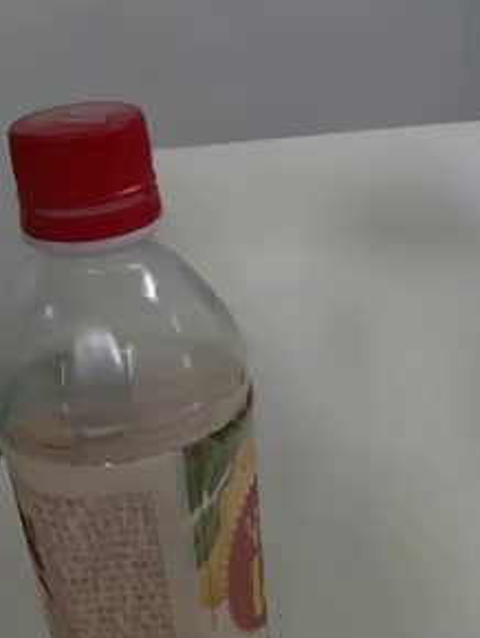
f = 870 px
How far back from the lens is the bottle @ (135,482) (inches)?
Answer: 7.8 in from the camera.
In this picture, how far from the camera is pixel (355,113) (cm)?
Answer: Roughly 184.3 cm.
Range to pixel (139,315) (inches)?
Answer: Roughly 7.7 in.
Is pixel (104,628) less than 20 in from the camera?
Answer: Yes
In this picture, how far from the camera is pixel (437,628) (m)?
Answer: The camera is 0.325 m from pixel (437,628).
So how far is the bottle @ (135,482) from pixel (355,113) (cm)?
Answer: Just about 172.5 cm.
